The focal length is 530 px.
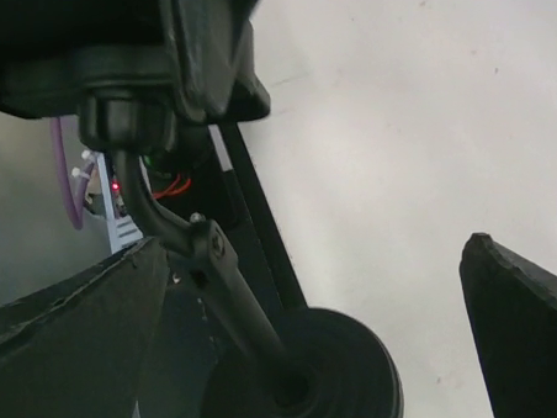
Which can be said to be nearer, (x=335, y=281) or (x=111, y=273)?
(x=111, y=273)

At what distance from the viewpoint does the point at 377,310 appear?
424 millimetres

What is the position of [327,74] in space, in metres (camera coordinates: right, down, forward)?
(0.054, -0.147, 0.573)

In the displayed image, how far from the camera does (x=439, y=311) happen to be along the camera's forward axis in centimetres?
41.5

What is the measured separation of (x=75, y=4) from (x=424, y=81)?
1.534 feet

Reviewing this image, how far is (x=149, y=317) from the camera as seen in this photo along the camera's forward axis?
0.14 meters

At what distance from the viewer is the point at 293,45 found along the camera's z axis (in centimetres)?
60.7

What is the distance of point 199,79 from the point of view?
122 millimetres

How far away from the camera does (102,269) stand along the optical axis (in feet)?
0.39

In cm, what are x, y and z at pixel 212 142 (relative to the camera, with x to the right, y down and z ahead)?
(-6.6, -6.9, 55.0)

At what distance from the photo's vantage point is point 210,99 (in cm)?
12.7

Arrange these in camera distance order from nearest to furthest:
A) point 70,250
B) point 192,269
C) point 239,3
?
1. point 239,3
2. point 192,269
3. point 70,250

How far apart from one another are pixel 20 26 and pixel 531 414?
150 millimetres

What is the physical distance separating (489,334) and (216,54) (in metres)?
0.09

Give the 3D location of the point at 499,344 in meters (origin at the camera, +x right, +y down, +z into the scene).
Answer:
(0.050, 0.031, 0.118)

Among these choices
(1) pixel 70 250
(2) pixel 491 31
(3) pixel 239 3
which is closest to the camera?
(3) pixel 239 3

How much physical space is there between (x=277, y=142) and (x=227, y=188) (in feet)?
0.23

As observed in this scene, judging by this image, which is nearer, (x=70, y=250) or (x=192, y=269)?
(x=192, y=269)

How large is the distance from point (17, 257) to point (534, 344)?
504mm

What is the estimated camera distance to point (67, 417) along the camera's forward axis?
0.316 feet

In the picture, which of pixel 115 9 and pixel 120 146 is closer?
pixel 115 9

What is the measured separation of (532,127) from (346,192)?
0.632 feet

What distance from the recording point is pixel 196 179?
51.7 cm
